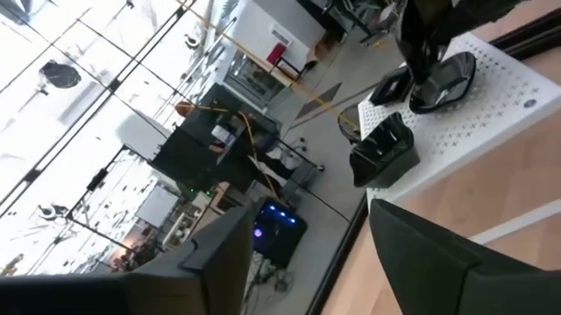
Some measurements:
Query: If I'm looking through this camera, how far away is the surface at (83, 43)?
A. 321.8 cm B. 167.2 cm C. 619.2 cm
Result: A.
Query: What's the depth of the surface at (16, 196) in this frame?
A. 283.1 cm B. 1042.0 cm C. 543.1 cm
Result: A.
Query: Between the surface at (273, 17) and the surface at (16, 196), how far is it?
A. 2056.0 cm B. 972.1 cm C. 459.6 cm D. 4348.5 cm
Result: C.
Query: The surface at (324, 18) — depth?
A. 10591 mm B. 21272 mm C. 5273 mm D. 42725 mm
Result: C.
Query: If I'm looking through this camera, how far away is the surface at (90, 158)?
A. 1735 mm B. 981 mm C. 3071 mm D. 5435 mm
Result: C.
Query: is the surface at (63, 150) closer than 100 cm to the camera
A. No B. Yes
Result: A.
